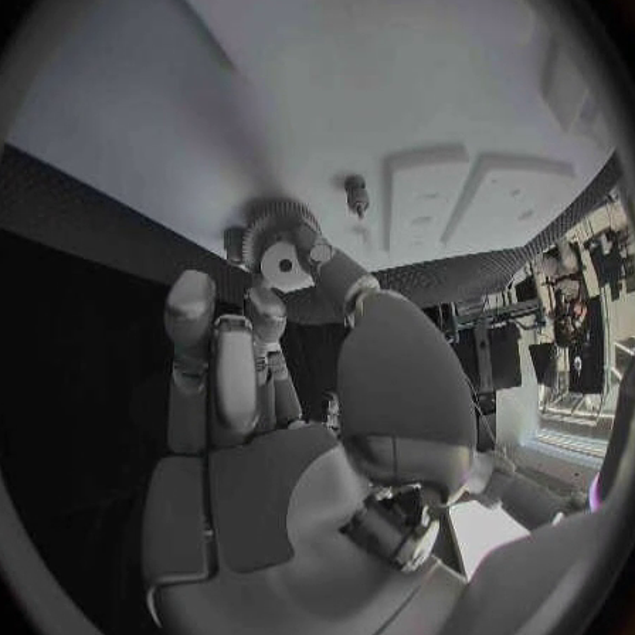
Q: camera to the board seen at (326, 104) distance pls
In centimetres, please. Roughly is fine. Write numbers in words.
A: six centimetres
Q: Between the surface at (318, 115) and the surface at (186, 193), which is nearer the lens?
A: the surface at (318, 115)
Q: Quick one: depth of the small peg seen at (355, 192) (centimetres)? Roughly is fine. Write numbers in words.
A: ten centimetres
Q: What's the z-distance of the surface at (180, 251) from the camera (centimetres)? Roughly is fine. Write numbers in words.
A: sixteen centimetres
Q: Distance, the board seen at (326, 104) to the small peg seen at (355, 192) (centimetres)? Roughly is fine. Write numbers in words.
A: five centimetres
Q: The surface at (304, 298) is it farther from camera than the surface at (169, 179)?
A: yes
